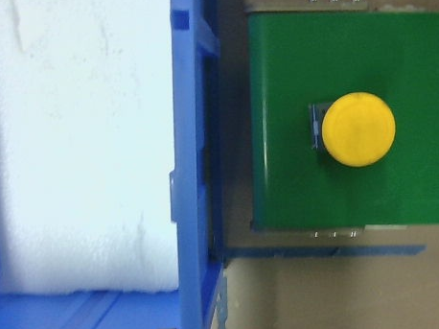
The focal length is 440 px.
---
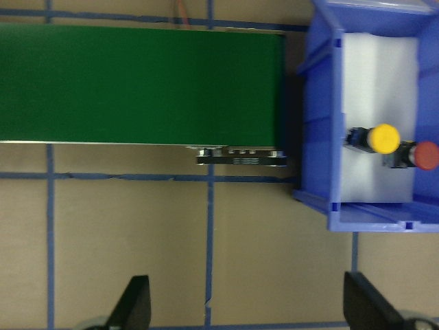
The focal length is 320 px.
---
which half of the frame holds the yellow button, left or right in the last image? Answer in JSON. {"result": "right"}
